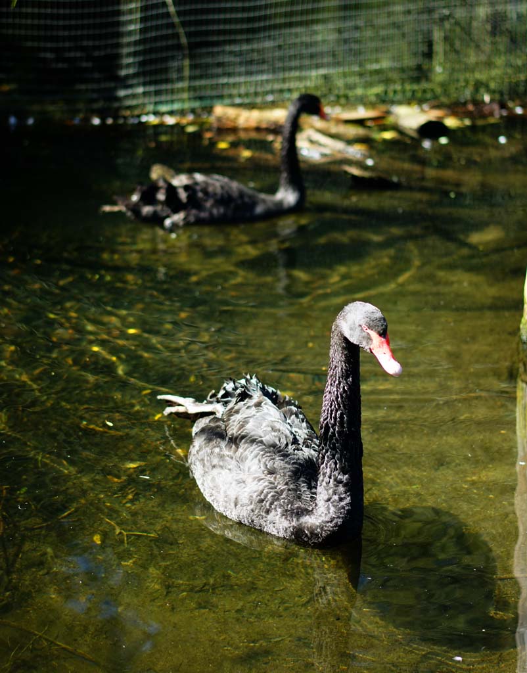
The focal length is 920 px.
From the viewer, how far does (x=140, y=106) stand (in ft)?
39.6

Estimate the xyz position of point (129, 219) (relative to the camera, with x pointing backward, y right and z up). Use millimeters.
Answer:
(-8383, -1224, 1068)

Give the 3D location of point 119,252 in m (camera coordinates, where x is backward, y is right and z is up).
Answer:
(-7.61, -1.20, 0.70)

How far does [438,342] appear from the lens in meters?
6.10

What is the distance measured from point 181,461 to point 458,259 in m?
3.55

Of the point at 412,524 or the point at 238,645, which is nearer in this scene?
the point at 238,645

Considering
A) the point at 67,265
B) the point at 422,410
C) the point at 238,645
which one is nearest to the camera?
the point at 238,645

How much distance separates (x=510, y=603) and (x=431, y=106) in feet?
30.5

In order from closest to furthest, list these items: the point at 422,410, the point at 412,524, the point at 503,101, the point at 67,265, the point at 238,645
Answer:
the point at 238,645 < the point at 412,524 < the point at 422,410 < the point at 67,265 < the point at 503,101

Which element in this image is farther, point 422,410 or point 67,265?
point 67,265

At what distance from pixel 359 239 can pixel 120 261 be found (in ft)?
6.81

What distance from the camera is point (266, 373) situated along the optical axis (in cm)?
571

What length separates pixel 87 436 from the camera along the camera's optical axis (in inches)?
197

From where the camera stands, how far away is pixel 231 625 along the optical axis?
376 centimetres

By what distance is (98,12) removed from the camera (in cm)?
1234

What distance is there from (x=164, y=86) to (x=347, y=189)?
402 cm

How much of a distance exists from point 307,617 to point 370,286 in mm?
3567

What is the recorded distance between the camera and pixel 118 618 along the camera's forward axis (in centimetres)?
377

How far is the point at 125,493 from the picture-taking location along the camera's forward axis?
15.0ft

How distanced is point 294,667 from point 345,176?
698 cm

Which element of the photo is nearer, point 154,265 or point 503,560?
point 503,560

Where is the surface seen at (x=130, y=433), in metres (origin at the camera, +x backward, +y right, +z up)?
(-5.07, -0.74, -0.54)

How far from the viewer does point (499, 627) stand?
3.78 meters
